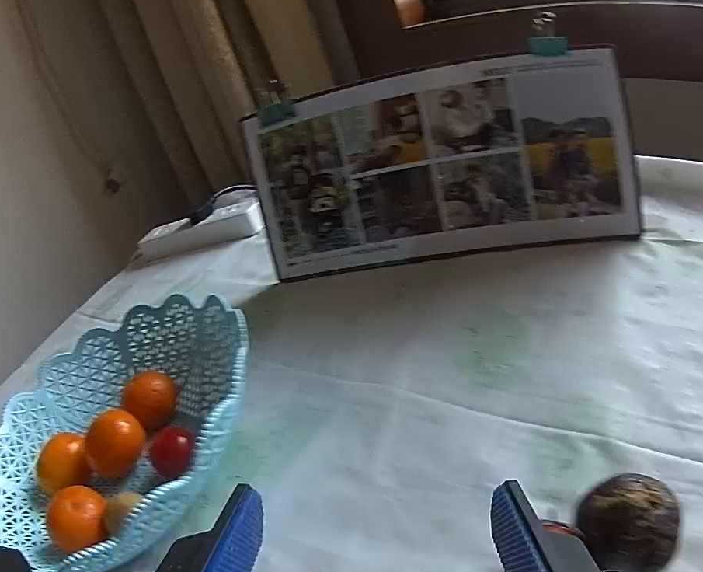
which is deeper the red tomato seen at 171,451 or the light blue lattice basket seen at 179,330

the light blue lattice basket

Is the photo calendar seen at 444,166 at a shallower depth than the dark round fruit seen at 629,524?

Nope

Which one's further back, pixel 426,483 or pixel 196,166?

Pixel 196,166 is farther.

